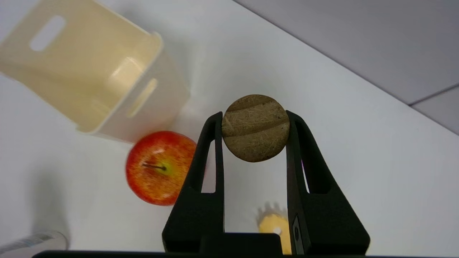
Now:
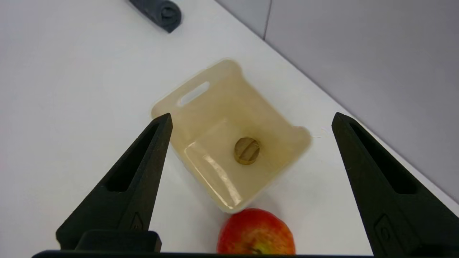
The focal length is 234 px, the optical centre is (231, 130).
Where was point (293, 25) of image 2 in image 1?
out of view
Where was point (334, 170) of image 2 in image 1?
[252, 81]
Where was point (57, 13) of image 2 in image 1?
out of view
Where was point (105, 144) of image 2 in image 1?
[19, 108]
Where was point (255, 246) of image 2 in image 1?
[156, 162]
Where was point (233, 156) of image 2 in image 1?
hidden
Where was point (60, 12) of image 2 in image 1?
out of view
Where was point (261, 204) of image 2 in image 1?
[184, 130]
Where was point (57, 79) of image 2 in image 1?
out of view
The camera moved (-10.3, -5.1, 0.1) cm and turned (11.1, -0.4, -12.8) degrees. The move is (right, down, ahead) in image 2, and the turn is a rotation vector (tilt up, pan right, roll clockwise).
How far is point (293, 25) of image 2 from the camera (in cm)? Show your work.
In image 1: out of view, so can't triangulate
Estimated depth: about 33.1 cm
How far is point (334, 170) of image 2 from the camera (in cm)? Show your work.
In image 1: (252, 81)
Lens distortion: small
Without the rotation = (252, 81) rotated by (-11.1, 0.4, 12.8) degrees = (258, 133)
Disparity in x = 258 - 334 = -76 px
Pixels from centre = 258 - 231 = 27 px
Depth = (focal length * move right - pixels from centre * move ahead) / disparity = (234 * (-10.3) - 27 * 0.1) / (-76) = (-2410.2 - 2.7) / (-76) = -2412.9 / (-76) = 31.7 cm
